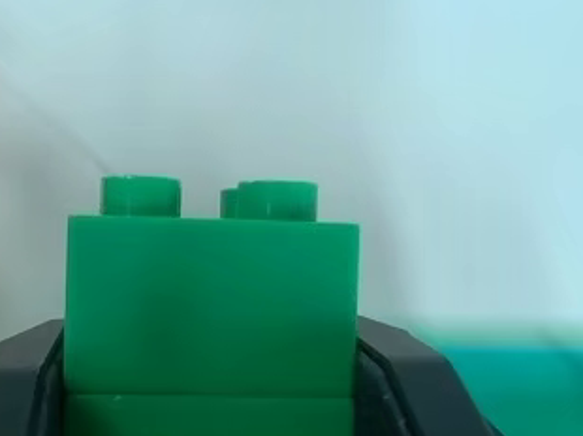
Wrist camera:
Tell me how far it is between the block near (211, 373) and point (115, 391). 1.0 cm or so.
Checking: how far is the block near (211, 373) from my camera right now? Estimated at 7.8 cm.
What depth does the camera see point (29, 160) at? Roughly 20.8 cm from the viewpoint.
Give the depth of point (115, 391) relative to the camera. Approximately 7.6 cm.
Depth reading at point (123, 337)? Roughly 7.7 cm from the viewpoint.
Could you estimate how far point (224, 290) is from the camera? Looks like 7.9 cm.
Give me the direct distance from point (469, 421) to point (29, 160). 16.9 cm or so.
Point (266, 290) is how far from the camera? It's 8.0 cm away.
